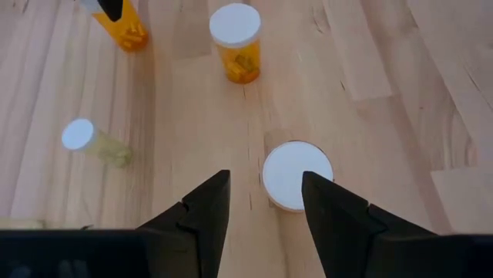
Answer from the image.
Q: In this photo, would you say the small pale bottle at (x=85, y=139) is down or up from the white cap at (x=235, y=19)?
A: down
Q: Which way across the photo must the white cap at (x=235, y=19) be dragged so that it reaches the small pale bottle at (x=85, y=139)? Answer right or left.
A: left
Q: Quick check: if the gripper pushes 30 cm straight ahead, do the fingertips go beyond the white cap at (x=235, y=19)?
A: yep
